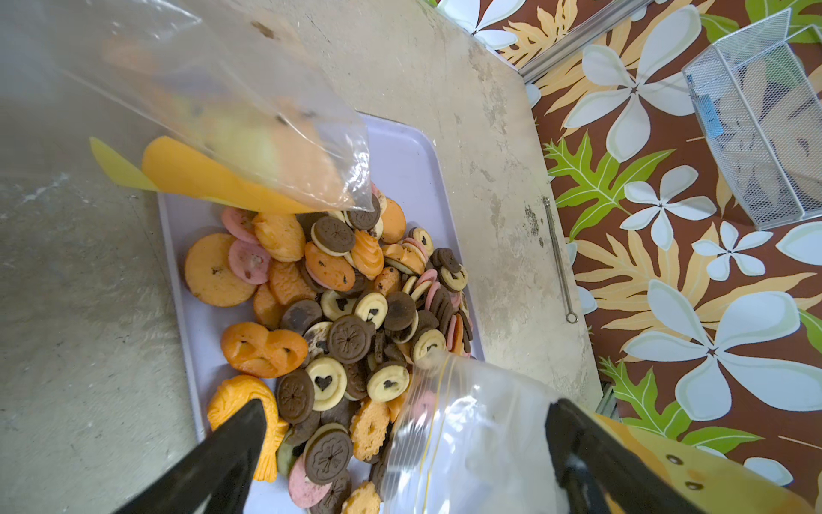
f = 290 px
1. How far off is the cookies at column 351, row 337 from whoever took this picture? Report lengths in cm.
~20 cm
2. 1.5 cm of clearance, enough for the cookies at column 351, row 337? True or false?
False
